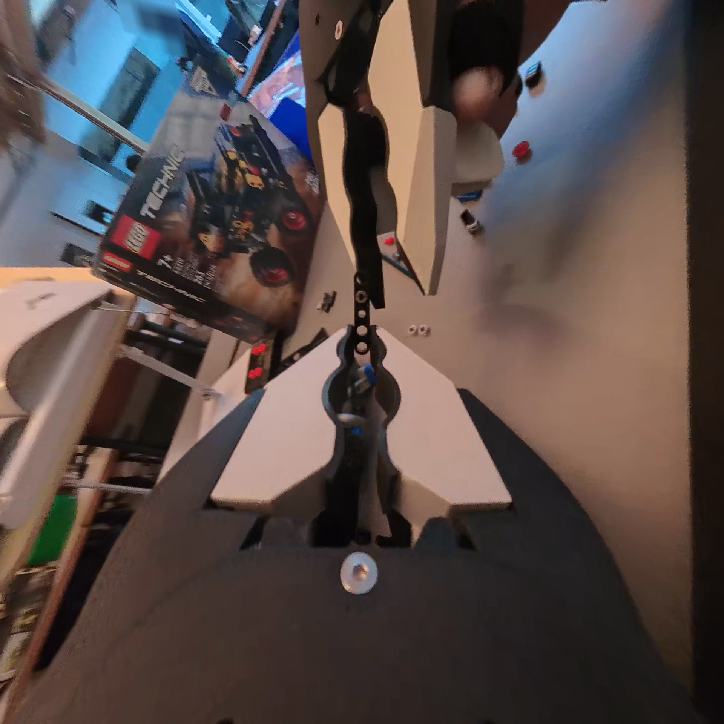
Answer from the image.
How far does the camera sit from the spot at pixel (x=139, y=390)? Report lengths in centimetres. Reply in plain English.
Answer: The camera is 124.7 centimeters from the spot at pixel (x=139, y=390).
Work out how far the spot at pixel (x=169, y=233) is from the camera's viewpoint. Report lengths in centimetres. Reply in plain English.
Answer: Its depth is about 28.7 centimeters.
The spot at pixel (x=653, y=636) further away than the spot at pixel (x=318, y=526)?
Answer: nope
